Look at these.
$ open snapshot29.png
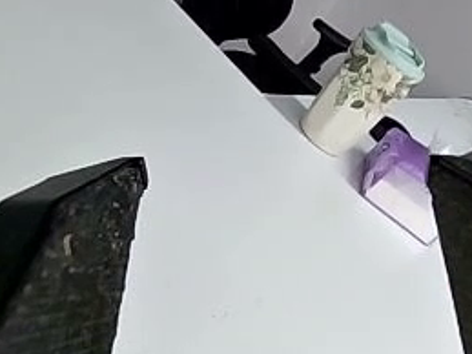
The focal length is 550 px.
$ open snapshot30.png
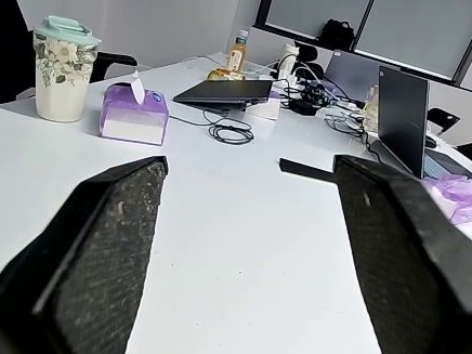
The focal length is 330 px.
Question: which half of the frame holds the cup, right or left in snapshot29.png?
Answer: Right

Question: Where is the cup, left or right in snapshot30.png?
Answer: Left

